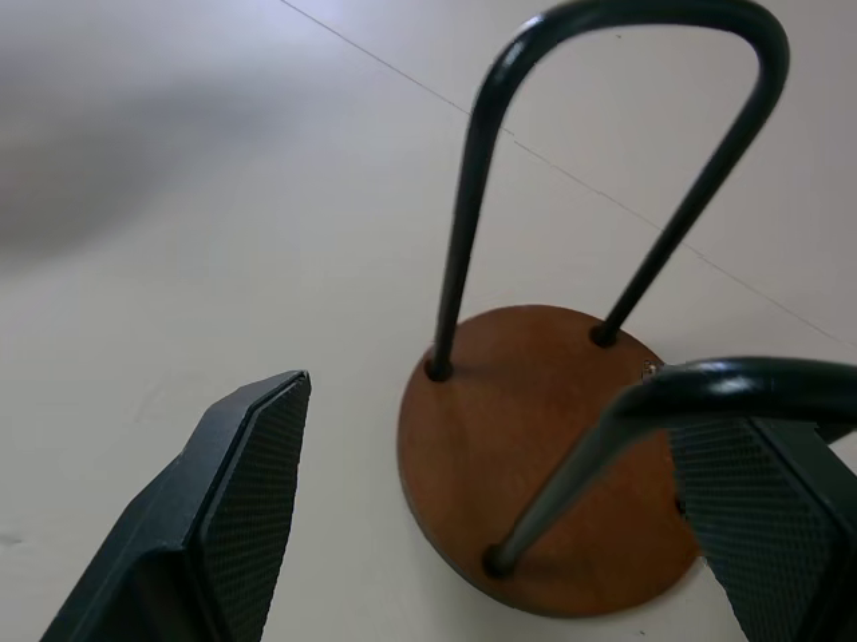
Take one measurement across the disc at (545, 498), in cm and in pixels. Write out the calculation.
True size ≈ 10.2 cm
Endpoints: (508, 308), (569, 615)
Size in the image = √((569 - 508)² + (615 - 308)²) = 313 px
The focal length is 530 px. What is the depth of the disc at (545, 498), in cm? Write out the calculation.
Distance from the camera = focal length · true size / size in the image = 530 · 10.2 / 313 = 17.3 cm
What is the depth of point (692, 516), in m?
0.09
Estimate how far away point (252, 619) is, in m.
0.07
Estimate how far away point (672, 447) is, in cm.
9.3
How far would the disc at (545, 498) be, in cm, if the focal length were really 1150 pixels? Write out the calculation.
Distance from the camera = focal length · true size / size in the image = 1150 · 10.2 / 313 = 37.5 cm
